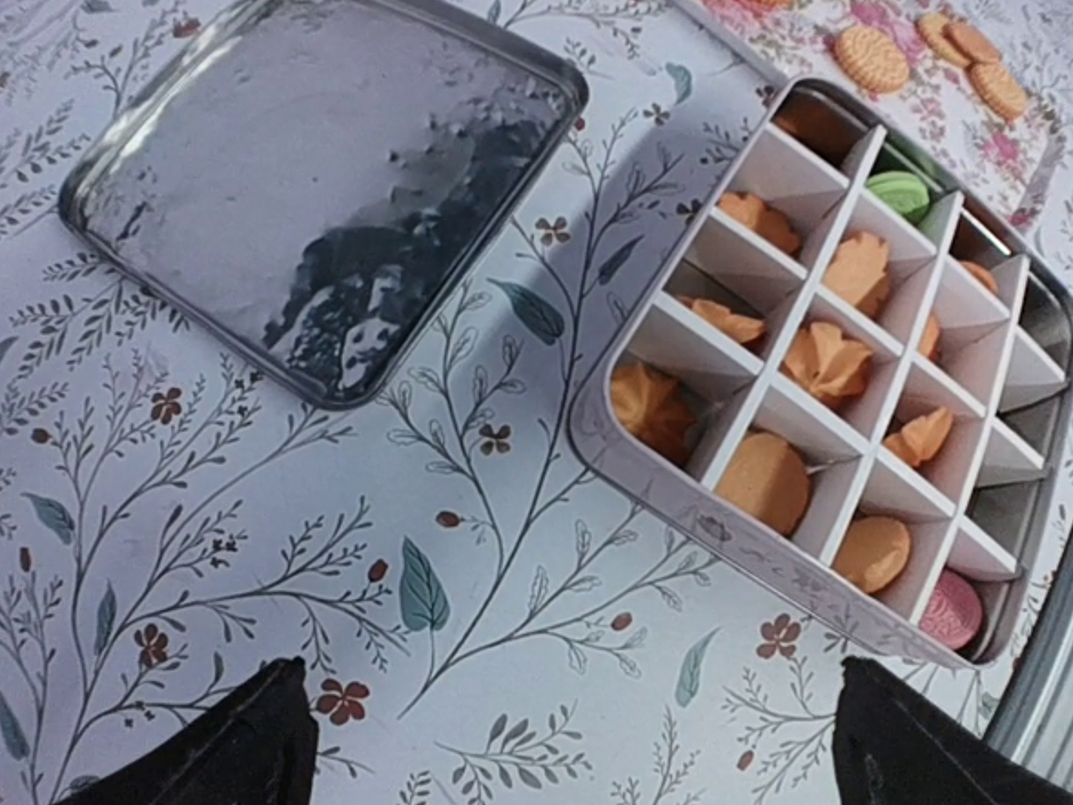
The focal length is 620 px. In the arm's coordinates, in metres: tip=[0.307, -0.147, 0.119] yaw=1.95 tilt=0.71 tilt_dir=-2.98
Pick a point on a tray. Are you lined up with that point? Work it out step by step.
Tray: at (955, 525)
Spot straight below the gripper: (515, 619)
Gap right in the picture ~ 0.148 m
Gap up in the picture ~ 0.026 m
Picture right, in the arm's axes = (cos(yaw), sin(yaw)) = (cos(1.95), sin(1.95)) = (-0.370, 0.929)
Picture up, in the arm's axes = (-sin(yaw), cos(yaw)) = (-0.929, -0.370)
Move = gap right * picture right + gap up * picture up = 0.148 * (-0.370, 0.929) + 0.026 * (-0.929, -0.370) = (-0.079, 0.128) m
Goal = tip + move = (0.307, -0.147) + (-0.079, 0.128) = (0.228, -0.019) m
Length of the move = sqrt((-0.079)**2 + 0.128**2) = 0.150 m
Lined up (within 0.02 m)? 0.150 >= 0.02, so no
